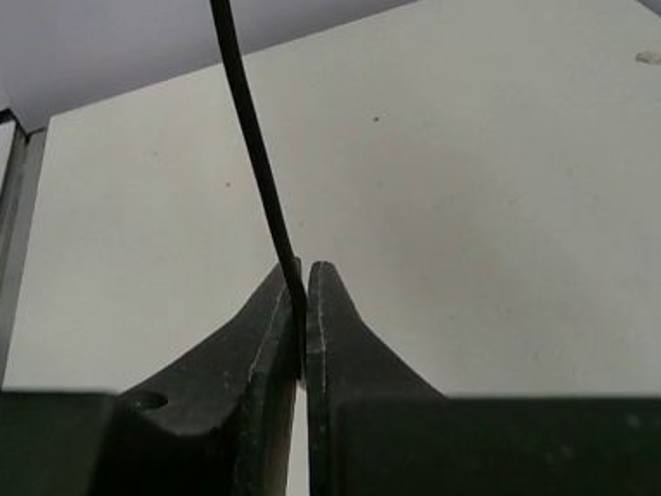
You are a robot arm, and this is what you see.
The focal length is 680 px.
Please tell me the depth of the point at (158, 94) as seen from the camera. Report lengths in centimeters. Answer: 82.8
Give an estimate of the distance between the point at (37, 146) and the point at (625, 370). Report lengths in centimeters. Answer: 70.7
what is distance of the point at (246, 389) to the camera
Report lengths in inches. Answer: 3.2
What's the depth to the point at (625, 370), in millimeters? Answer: 439
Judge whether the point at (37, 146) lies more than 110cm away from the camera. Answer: nope
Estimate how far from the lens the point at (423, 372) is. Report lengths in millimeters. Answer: 472
